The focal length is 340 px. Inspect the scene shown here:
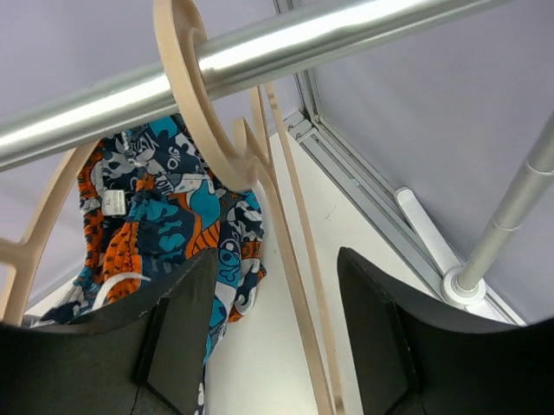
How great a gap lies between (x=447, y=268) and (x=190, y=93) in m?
0.510

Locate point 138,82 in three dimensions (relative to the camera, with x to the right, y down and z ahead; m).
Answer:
(-0.050, -0.046, 0.120)

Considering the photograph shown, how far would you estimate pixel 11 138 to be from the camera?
0.418 ft

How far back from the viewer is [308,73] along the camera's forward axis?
24.55 inches

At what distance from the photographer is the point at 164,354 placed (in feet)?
0.273

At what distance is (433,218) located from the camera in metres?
0.565

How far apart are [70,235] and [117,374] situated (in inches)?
26.87

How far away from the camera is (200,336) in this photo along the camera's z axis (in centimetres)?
11.8

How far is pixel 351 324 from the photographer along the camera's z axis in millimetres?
126

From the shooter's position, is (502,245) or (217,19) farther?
(217,19)

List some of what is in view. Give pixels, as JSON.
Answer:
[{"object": "bare wooden hanger", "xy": [281, 230]}]

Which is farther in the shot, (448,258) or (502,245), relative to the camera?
(448,258)

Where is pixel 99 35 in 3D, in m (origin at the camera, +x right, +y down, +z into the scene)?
(-0.227, -0.221, 0.422)

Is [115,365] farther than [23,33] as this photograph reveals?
No

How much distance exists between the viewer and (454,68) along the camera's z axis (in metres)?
0.314

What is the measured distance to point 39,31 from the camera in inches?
15.19

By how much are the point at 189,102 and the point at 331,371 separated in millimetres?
468

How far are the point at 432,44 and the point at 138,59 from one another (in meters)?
0.378
